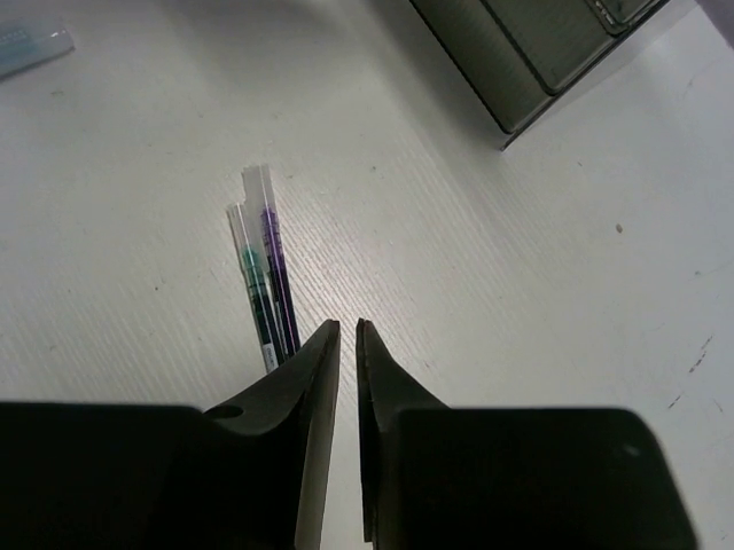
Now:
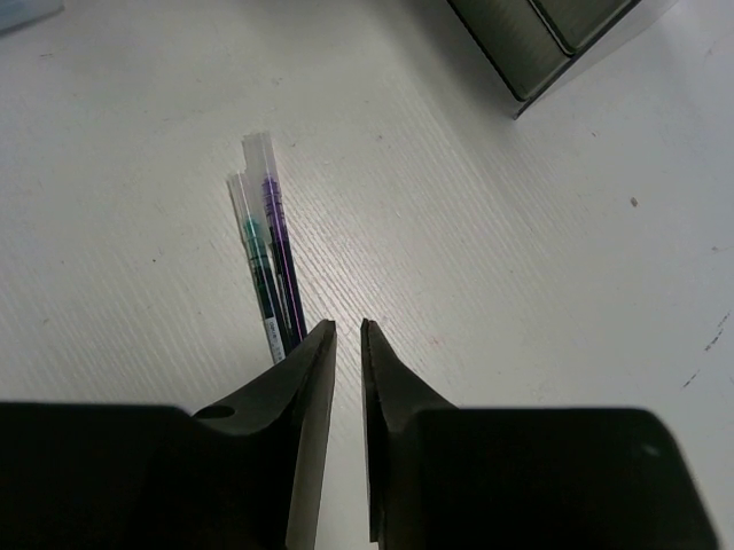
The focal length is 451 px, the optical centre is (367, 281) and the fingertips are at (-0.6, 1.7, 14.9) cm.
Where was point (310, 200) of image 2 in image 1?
[306, 229]
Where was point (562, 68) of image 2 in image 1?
[545, 105]
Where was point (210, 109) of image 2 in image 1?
[211, 143]
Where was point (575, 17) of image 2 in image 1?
[555, 59]
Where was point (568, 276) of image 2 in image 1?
[556, 302]
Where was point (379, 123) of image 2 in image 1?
[372, 155]
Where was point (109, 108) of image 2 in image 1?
[115, 143]
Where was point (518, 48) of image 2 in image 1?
[504, 86]
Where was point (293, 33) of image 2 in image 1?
[291, 71]
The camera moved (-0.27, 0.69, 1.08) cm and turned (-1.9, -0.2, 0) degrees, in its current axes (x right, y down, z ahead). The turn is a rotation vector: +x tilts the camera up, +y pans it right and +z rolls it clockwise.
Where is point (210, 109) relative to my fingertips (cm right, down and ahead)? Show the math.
In image 1: (211, 143)
Lens distortion: small
Corrected for the turn = (211, 143) rotated by (1.9, 0.2, 0) degrees = (211, 127)
Disparity in y = 127 − 109 = 18 px
Pixels from centre = 127 − 281 = -154 px
Depth = (focal length × move down − pixels from centre × move ahead) ÷ disparity = (451 × 0.69 − (-154) × 1.08) ÷ 18 = (311.19 − (-166.32)) ÷ 18 = 477.51 ÷ 18 = 26.5 cm
Right of the camera = (x − centre x) × depth ÷ focal length = (210 − 367) × 26.5 ÷ 451 = -9.2 cm
Down from the camera = (y − centre y) × depth ÷ focal length = (109 − 281) × 26.5 ÷ 451 = -10.1 cm
From the fingertips = (right, down, depth) − fingertips = (-9.2, -10.1, 26.5) − (-0.6, 1.7, 14.9) = (-8.6, -11.8, 11.6) cm
Is that point where the fingertips would close? no
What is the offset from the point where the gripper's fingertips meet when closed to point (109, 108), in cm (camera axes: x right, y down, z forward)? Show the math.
In image 1: (115, 143)
Lens distortion: small
Corrected for the turn = (115, 143) rotated by (1.9, 0.2, 0) degrees = (114, 127)
Disparity in y = 127 − 108 = 19 px
Pixels from centre = 127 − 281 = -154 px
Depth = (focal length × move down − pixels from centre × move ahead) ÷ disparity = (451 × 0.69 − (-154) × 1.08) ÷ 19 = (311.19 − (-166.32)) ÷ 19 = 477.51 ÷ 19 = 25.1 cm
Right of the camera ≈ -14.6 cm
Down from the camera ≈ -9.8 cm
From the fingertips = (right, down, depth) − fingertips = (-14.6, -9.8, 25.1) − (-0.6, 1.7, 14.9) = (-14.0, -11.5, 10.2) cm
Is that point where the fingertips would close? no
